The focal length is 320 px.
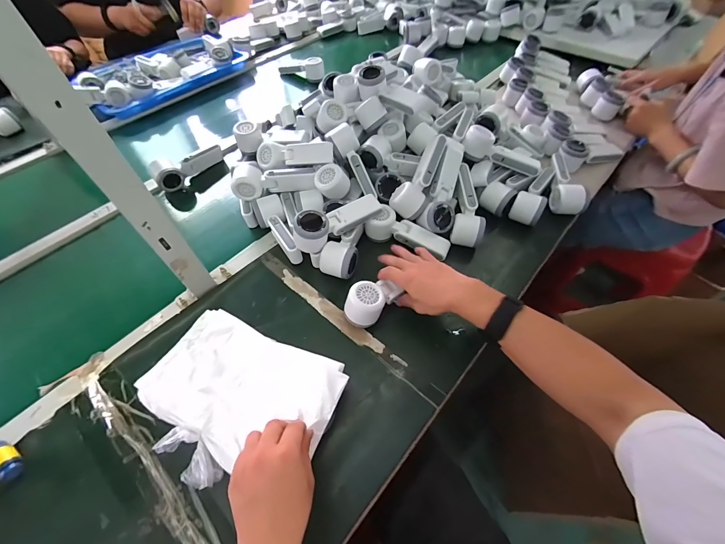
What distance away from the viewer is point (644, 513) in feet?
0.867

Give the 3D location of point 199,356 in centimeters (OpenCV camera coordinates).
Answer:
(-22.1, 11.4, 44.0)

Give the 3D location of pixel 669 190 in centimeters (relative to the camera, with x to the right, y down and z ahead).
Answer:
(73.5, -19.4, 77.8)

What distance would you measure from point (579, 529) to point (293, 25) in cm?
190.0

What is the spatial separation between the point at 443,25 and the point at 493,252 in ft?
3.076

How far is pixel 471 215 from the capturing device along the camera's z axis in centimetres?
60.6

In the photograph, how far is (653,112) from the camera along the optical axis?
29.25 inches

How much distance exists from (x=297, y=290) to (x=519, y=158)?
528 millimetres

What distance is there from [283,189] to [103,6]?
1255 mm

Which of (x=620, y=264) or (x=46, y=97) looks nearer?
(x=46, y=97)

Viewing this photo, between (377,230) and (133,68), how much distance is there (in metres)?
1.007

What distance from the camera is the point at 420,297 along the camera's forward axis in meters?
0.474

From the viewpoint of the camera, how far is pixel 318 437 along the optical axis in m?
0.401

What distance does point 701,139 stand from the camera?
0.678 m

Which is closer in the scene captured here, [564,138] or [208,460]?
[208,460]

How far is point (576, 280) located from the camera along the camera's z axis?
1270mm

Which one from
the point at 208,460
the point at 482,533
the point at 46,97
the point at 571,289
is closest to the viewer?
the point at 46,97

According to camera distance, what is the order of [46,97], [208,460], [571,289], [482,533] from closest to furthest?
1. [46,97]
2. [208,460]
3. [482,533]
4. [571,289]

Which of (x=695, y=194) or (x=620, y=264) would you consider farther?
(x=620, y=264)

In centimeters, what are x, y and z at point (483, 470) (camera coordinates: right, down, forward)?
(43.7, 71.7, 117.4)

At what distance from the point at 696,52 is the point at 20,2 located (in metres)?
2.289

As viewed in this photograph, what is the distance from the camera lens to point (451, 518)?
0.501 metres

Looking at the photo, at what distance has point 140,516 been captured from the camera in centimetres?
39.6
